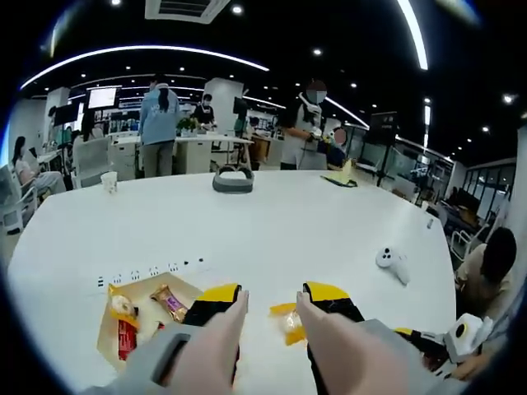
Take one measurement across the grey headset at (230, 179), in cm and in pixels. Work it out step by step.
True size ≈ 15.5 cm
Edge pixels: (214, 177), (253, 182)
Size in the image = √((253 - 214)² + (182 - 177)²) = 39 px
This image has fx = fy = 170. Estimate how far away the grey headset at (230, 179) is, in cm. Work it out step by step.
Distance = focal length × true size / size in the image = 170 × 15.5 / 39 = 67.6 cm
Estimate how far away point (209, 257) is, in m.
0.34
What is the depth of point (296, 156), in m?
1.39
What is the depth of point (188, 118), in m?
2.46
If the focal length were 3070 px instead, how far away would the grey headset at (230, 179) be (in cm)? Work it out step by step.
Distance = focal length × true size / size in the image = 3070 × 15.5 / 39 = 1220.1 cm
